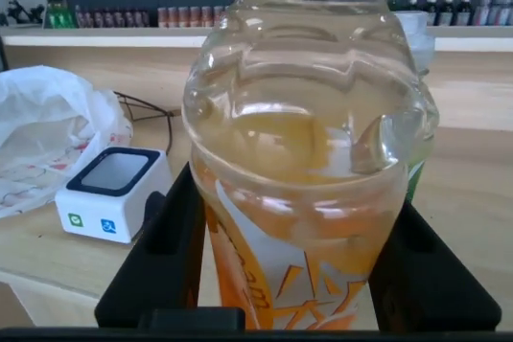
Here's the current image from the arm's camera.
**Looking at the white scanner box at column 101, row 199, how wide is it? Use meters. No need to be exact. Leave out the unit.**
0.13

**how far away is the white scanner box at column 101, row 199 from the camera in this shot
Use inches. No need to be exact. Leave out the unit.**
14

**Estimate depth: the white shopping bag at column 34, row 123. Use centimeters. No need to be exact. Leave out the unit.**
63

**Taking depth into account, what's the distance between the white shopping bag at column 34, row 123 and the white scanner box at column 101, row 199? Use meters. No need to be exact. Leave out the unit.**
0.41

